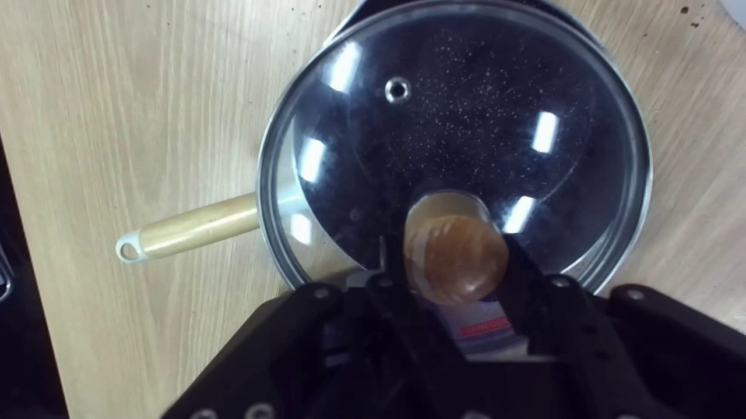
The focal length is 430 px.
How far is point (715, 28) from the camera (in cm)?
21.5
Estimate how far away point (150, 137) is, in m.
0.36
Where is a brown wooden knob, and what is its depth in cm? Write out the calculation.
Pixel: (454, 246)
Endpoints: (449, 215), (464, 302)
Size in the image = √((464 − 449)² + (302 − 215)²) = 88 px
Real size ≈ 3.2 cm
Depth = focal length × real size ÷ size in the image = 430 × 3.2 ÷ 88 = 15.6 cm
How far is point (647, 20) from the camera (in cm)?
22.2
